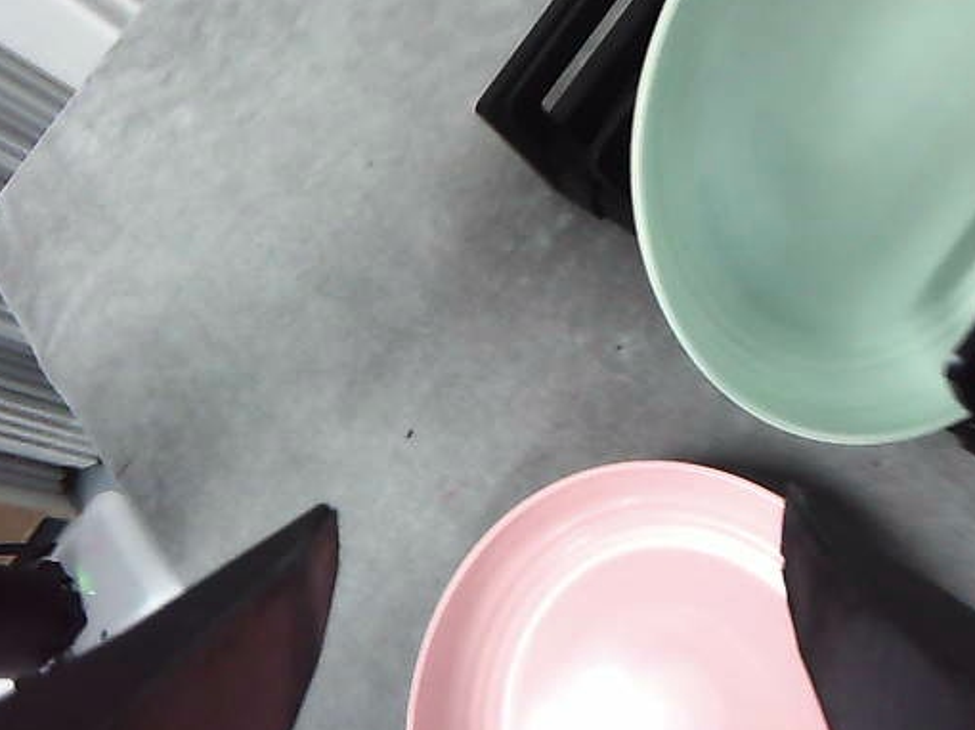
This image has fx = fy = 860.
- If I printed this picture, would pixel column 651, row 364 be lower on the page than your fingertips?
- No.
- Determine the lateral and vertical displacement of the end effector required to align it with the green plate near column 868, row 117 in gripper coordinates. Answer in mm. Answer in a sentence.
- In the tool frame, pointing the fingers straight at the green plate near column 868, row 117 calls for a shift of 106 millimeters to the right and 31 millimeters up.
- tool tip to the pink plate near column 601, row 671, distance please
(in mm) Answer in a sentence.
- The straight-line distance between the gripper tips and the pink plate near column 601, row 671 is 258 millimeters.
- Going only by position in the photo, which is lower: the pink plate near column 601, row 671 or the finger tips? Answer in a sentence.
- The pink plate near column 601, row 671 is lower in the photo.
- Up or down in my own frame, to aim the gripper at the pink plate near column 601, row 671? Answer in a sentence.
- For pointing at the pink plate near column 601, row 671, the required vertical shift in the tool frame is down.
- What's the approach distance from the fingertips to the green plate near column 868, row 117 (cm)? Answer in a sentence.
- The forward offset of the green plate near column 868, row 117 from the gripper's fingertips along the gripper's axis is 19.7 centimeters.
